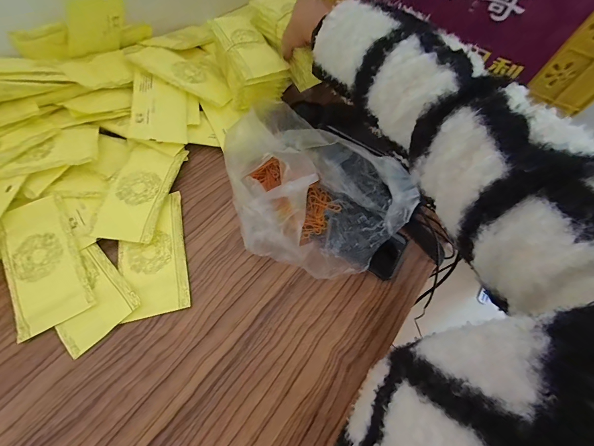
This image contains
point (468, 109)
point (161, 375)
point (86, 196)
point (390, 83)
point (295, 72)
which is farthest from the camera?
point (295, 72)

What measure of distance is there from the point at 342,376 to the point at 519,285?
0.217 meters

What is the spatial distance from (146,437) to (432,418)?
27.7 cm

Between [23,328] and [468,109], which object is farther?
[23,328]

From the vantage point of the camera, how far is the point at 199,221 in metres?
0.404

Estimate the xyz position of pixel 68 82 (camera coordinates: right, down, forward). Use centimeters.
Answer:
(-35.0, -21.5, 42.1)

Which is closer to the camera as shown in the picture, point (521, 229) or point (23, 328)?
point (521, 229)

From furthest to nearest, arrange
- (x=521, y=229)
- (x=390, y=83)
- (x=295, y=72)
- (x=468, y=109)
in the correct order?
(x=295, y=72)
(x=390, y=83)
(x=468, y=109)
(x=521, y=229)

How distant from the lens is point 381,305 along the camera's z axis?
36.1cm

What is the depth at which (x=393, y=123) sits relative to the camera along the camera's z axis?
0.284 m

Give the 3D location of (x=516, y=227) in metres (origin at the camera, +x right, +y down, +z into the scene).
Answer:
(0.147, 0.003, 0.184)

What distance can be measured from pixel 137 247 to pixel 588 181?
0.443 m

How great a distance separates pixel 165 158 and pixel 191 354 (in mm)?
291

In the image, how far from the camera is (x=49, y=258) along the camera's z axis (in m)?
0.342

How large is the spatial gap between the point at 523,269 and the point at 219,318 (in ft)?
1.003

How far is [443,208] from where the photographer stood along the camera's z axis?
0.797 feet

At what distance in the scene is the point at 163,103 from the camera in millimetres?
457

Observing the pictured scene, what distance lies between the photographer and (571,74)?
1.142 feet

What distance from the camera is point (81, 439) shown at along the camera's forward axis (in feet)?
0.901

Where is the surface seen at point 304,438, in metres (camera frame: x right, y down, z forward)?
(0.008, 0.227, 0.290)

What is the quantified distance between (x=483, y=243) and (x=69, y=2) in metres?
0.614

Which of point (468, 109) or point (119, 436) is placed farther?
point (119, 436)

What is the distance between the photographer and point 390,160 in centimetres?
27.6
